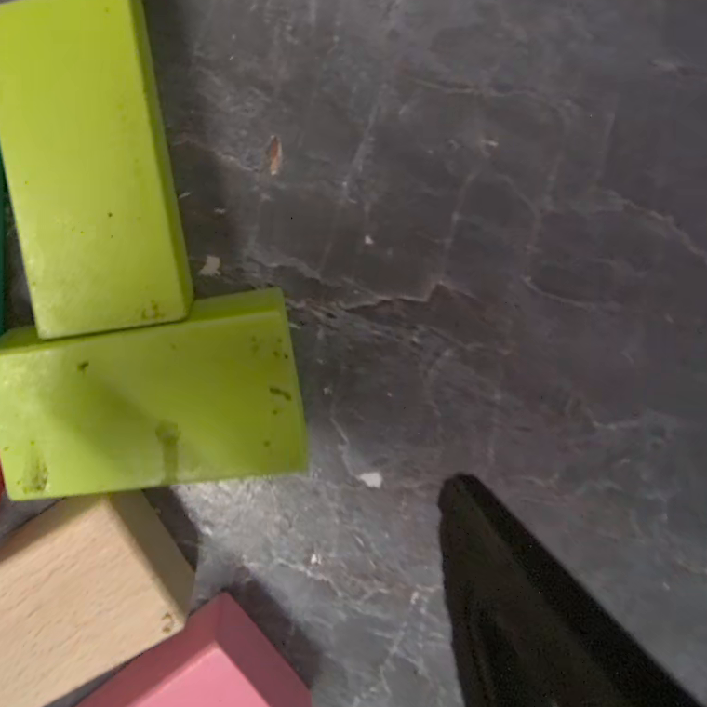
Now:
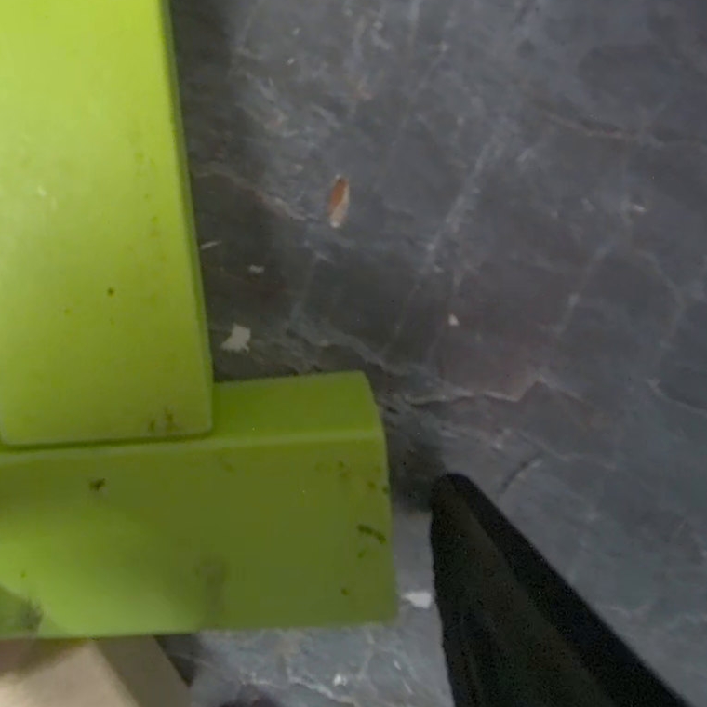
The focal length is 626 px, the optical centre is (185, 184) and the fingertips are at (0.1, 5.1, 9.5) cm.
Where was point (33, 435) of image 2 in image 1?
[62, 329]
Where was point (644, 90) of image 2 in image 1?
[481, 57]
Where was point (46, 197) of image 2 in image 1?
[63, 151]
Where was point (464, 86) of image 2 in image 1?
[353, 65]
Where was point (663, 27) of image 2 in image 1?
[487, 11]
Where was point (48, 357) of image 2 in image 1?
[70, 266]
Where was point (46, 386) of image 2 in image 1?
[69, 289]
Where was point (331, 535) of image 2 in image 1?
[251, 396]
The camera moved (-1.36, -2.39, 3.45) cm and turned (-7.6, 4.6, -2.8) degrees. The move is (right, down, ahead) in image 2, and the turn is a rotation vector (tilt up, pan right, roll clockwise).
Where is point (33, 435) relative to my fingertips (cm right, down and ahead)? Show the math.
Same point in image 1: (62, 329)
Lens distortion: small
With the camera's turn undone = (62, 329) rotated by (7.6, -4.6, 2.8) degrees = (7, 238)
Shift in y = 238 - 435 = -197 px
Pixels from centre = 238 - 184 = 54 px
Depth = (focal length * move down - pixels from centre * move ahead) / shift = (626 * (-2.39) - 54 * 3.45) / (-197) = (-1496.14 - 186.3) / (-197) = -1682.44 / (-197) = 8.5 cm
Right of the camera ~ -2.1 cm
Down from the camera ~ 3.2 cm
Offset = (right, down, depth) - fingertips = (-2.1, 3.2, 8.5) - (0.1, 5.1, 9.5) = (-2.2, -1.9, -1.0) cm
Between the fingers? no
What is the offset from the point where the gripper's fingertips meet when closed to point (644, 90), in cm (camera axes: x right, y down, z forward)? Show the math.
Same point in image 1: (481, 57)
Lens distortion: small
With the camera's turn undone = (481, 57) rotated by (7.6, -4.6, 2.8) degrees = (438, -13)
Shift in x = 438 - 644 = -206 px
Pixels from centre = 438 - 185 = 253 px
Depth = (focal length * move right - pixels from centre * move ahead) / shift = (626 * (-1.36) - 253 * 3.45) / (-206) = (-851.36 - 872.85) / (-206) = -1724.21 / (-206) = 8.4 cm
Right of the camera = (x - centre x) * depth / focal length = (644 - 185) * 8.4 / 626 = 6.2 cm
Down from the camera = (y - centre y) * depth / focal length = (90 - 184) * 8.4 / 626 = -1.3 cm
Offset = (right, down, depth) - fingertips = (6.2, -1.3, 8.4) - (0.1, 5.1, 9.5) = (6.1, -6.4, -1.1) cm
Between the fingers? no
